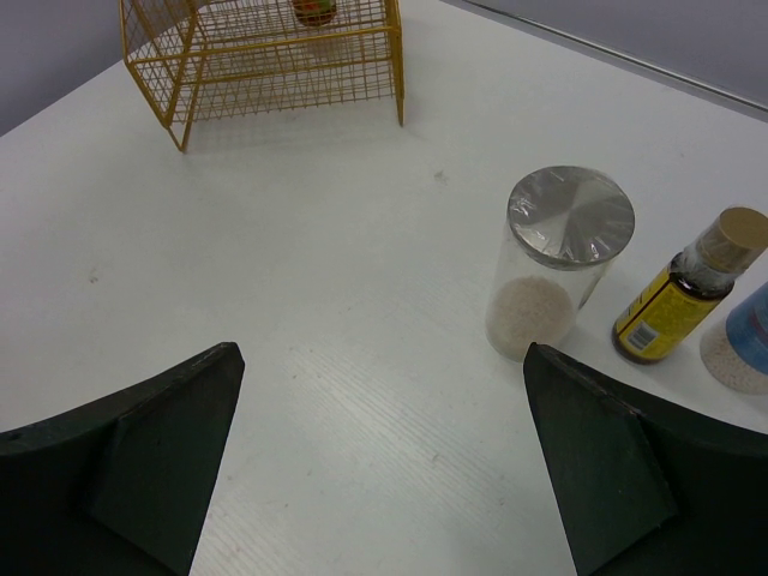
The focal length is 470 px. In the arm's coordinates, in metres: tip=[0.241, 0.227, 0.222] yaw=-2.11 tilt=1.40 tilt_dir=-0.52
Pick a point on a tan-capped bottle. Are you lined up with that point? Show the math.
Tan-capped bottle: at (694, 288)
Going straight down, the gripper lands at: (409, 474)
Gap right in the image ≈ 0.176 m
Gap up in the image ≈ 0.084 m
Image right, in the arm's axes = (cos(yaw), sin(yaw)) = (cos(-2.11), sin(-2.11)) = (-0.513, -0.858)
Image up, in the arm's axes = (-sin(yaw), cos(yaw)) = (0.858, -0.513)
Move = gap right * image right + gap up * image up = 0.176 * (-0.513, -0.858) + 0.084 * (0.858, -0.513) = (-0.018, -0.194) m
Target = tip + move = (0.241, 0.227) + (-0.018, -0.194) = (0.223, 0.033) m
Length of the move = sqrt((-0.018)^2 + (-0.194)^2) = 0.195 m
Lined up (within 0.02 m)? 0.195 >= 0.02, so no
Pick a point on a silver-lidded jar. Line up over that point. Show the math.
Silver-lidded jar: at (564, 258)
Going straight down, the gripper lands at: (409, 474)
Gap right in the image ≈ 0.089 m
Gap up in the image ≈ 0.081 m
Image right, in the arm's axes = (cos(yaw), sin(yaw)) = (cos(-2.11), sin(-2.11)) = (-0.513, -0.858)
Image up, in the arm's axes = (-sin(yaw), cos(yaw)) = (0.858, -0.513)
Move = gap right * image right + gap up * image up = 0.089 * (-0.513, -0.858) + 0.081 * (0.858, -0.513) = (0.024, -0.118) m
Target = tip + move = (0.241, 0.227) + (0.024, -0.118) = (0.265, 0.109) m
Length of the move = sqrt(0.024^2 + (-0.118)^2) = 0.120 m
Lined up before moving (within 0.02 m)? 0.120 >= 0.02, so no
